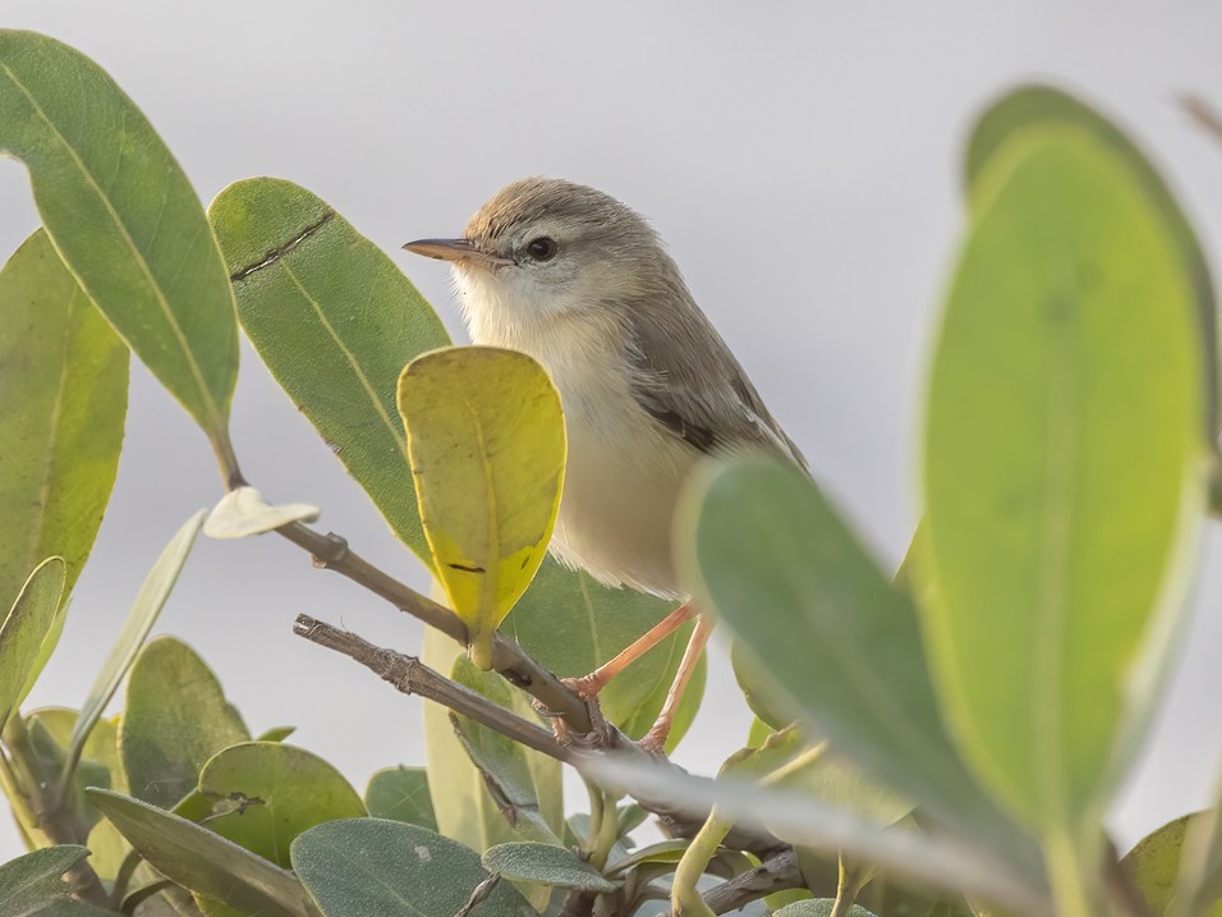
Estimate the physical length of the yellow-green leaf at <1061, 477> from the picture. In cm, please. No need to be exact.
roughly 7cm

Identify whichever of the thin stem at <445, 623> and the yellow-green leaf at <1061, 477> lies farther from the camera.
the thin stem

narrower than 1.3cm, the yellow-green leaf at <1061, 477>? Write 1 for yes and 0 for no.
0

For this image, determine the depth of the branch at <523, 728>. In cm, please. No need to be exact.
roughly 33cm

